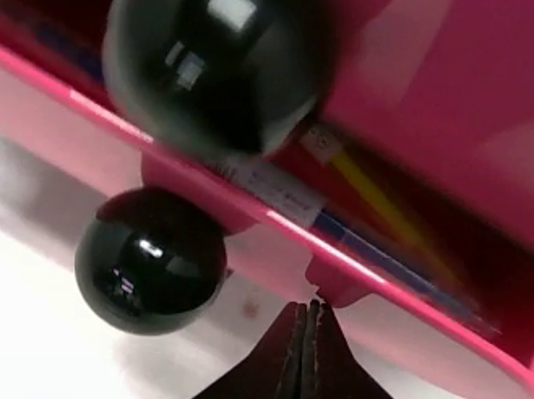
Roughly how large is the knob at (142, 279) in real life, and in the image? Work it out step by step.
Actual size ≈ 3.2 cm
Edges: (118, 328), (182, 200)
Size in the image = √((182 − 118)² + (328 − 200)²) = 143 px
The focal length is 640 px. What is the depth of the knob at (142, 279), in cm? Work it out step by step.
Distance from the camera = focal length × actual size / size in the image = 640 × 3.2 / 143 = 14.3 cm
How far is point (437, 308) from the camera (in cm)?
14.2
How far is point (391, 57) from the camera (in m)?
0.089
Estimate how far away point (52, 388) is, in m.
0.207
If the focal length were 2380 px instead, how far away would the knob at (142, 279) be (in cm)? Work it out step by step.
Distance from the camera = focal length × actual size / size in the image = 2380 × 3.2 / 143 = 53.3 cm
